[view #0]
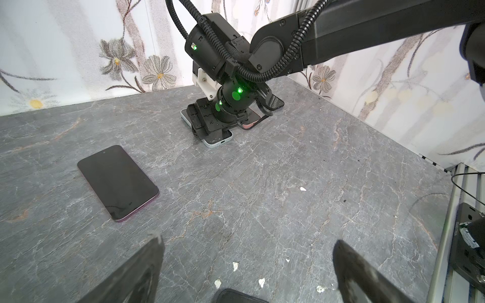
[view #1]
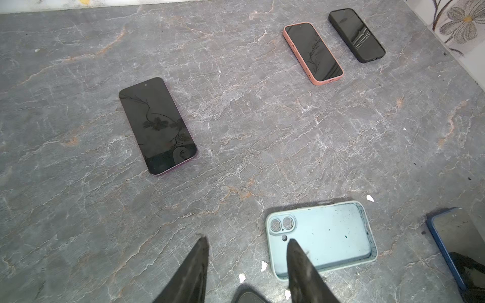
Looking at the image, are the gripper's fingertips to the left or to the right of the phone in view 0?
Right.
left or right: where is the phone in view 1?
Left.
